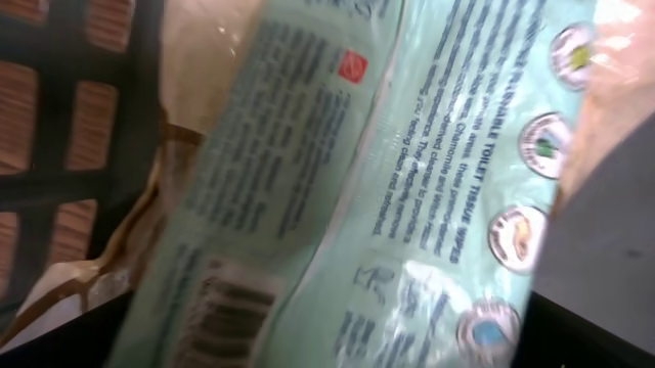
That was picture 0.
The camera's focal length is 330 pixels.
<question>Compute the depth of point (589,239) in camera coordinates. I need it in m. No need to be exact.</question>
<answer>0.11 metres, roughly.</answer>
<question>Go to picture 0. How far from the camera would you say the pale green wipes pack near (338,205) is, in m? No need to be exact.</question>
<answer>Its depth is about 0.06 metres.</answer>
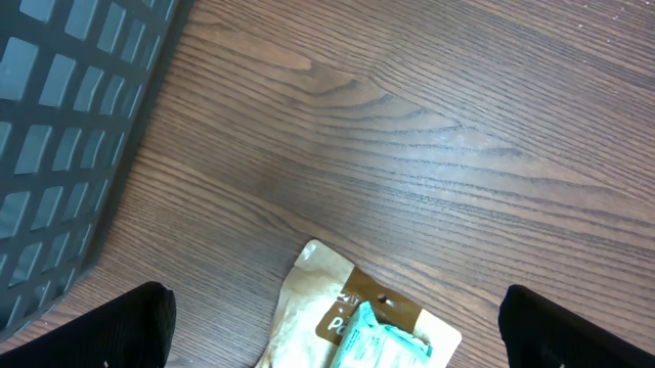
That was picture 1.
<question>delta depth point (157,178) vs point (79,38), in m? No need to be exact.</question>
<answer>0.12 metres farther.</answer>
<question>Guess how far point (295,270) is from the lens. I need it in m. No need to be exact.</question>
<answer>The depth is 0.27 metres.</answer>
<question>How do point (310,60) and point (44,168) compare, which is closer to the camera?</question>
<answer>Point (44,168) is nearer.</answer>
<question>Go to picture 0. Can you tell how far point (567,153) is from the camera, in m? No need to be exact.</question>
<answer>0.06 metres or so.</answer>
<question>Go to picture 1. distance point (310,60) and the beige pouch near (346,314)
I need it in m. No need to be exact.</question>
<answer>approx 0.20 metres</answer>
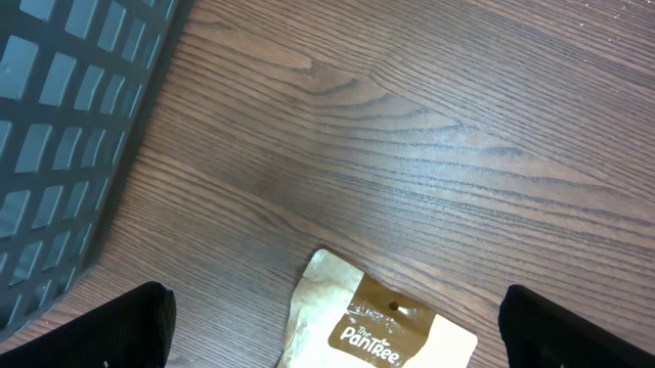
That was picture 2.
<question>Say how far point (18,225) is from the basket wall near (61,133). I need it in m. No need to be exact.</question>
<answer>Just about 0.05 metres.</answer>
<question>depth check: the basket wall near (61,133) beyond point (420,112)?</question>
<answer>No.</answer>
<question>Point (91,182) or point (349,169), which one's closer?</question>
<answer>Point (91,182) is closer.</answer>
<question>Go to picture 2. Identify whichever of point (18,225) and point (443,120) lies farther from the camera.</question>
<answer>Point (443,120) is further.</answer>
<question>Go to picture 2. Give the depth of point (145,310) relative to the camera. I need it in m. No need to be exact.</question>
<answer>Point (145,310) sits about 0.09 metres away.</answer>
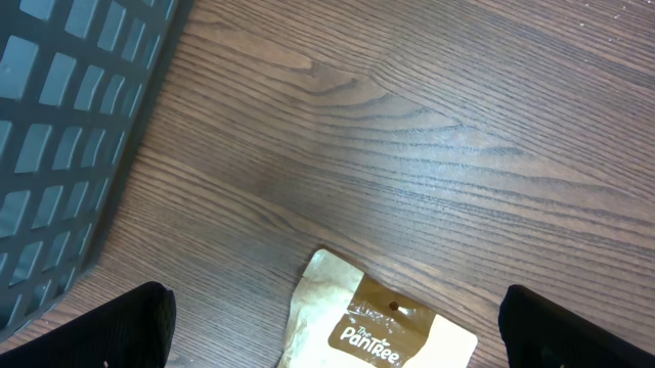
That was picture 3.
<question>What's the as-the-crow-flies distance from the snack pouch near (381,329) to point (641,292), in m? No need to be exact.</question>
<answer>Straight line: 0.22 metres.</answer>
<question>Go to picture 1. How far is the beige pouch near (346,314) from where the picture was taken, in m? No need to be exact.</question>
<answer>Somewhere near 0.26 metres.</answer>
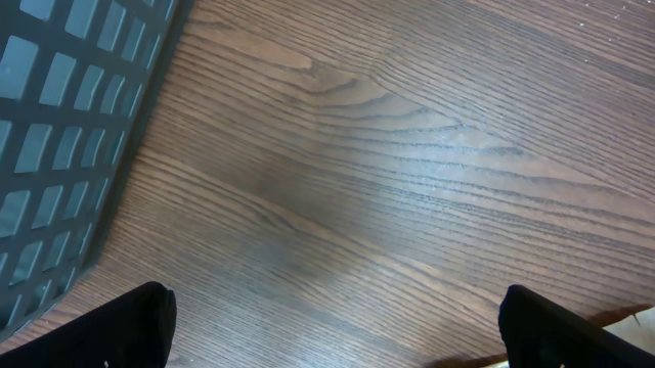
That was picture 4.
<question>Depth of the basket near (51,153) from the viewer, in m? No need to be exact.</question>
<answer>About 0.17 metres from the camera.</answer>
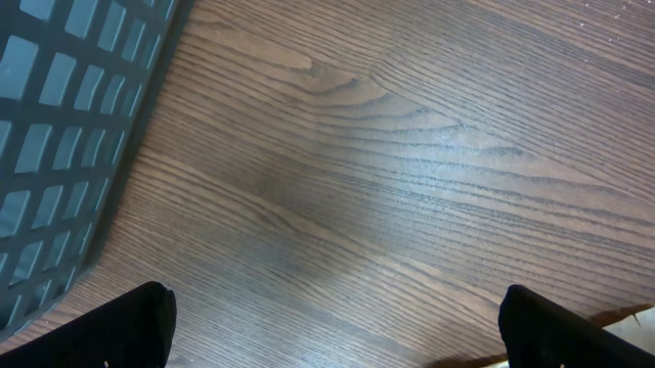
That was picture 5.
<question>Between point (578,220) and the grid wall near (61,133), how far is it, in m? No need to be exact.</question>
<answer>The distance is about 0.37 metres.</answer>
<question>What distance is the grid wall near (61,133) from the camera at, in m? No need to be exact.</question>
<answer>0.18 metres.</answer>
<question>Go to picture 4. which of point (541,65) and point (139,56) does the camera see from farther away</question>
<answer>Point (541,65), by depth.</answer>
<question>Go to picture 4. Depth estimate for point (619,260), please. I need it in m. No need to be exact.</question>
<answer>Somewhere near 0.27 metres.</answer>
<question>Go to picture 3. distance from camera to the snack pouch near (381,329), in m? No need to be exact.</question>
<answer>Roughly 0.27 metres from the viewpoint.</answer>
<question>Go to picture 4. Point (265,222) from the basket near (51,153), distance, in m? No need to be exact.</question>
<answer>Approximately 0.15 metres.</answer>
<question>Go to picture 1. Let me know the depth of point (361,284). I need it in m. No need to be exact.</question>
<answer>Its depth is about 0.27 metres.</answer>
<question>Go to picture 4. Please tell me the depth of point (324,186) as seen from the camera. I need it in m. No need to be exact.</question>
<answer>Approximately 0.28 metres.</answer>
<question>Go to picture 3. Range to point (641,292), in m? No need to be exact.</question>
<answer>Looks like 0.27 metres.</answer>
